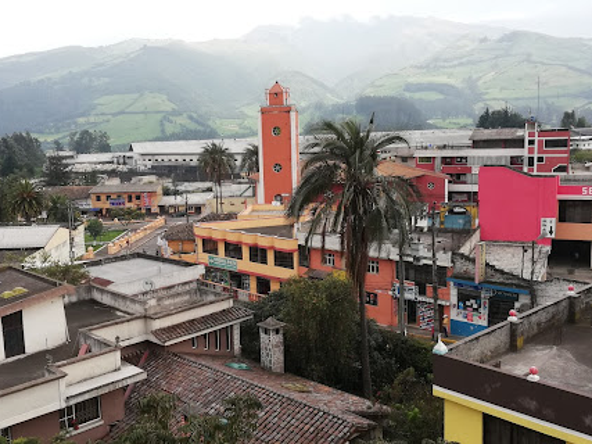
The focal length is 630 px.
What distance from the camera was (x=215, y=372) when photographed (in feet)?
55.2

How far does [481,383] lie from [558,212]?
25.7m

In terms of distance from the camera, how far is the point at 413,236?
3467 cm

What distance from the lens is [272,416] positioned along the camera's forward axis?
14.5 metres

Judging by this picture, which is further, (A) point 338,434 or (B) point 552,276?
(B) point 552,276

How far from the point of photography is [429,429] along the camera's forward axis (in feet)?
47.5

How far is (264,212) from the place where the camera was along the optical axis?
46.6 meters

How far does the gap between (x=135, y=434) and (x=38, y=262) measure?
2939cm

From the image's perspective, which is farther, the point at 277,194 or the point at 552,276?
the point at 277,194

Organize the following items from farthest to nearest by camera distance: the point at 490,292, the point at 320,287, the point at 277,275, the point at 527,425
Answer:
the point at 277,275
the point at 490,292
the point at 320,287
the point at 527,425

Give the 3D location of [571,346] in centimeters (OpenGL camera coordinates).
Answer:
(546, -246, -1266)

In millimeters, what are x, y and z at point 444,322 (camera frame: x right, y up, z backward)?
(7395, -5016, -31685)

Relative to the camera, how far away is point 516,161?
70.8m

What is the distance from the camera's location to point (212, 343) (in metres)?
20.2

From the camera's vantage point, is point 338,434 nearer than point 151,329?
Yes

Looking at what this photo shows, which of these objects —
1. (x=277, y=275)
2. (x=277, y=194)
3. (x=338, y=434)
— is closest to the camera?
(x=338, y=434)

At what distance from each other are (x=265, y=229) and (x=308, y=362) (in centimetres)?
1922

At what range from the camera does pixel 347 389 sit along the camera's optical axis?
23091 mm

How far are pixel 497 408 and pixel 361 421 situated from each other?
4167 mm

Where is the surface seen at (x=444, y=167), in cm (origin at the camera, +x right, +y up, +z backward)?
(1653, 612, -7084)

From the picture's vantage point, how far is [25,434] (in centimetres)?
1386

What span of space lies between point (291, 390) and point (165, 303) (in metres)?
5.48

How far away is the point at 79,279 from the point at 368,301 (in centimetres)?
1524
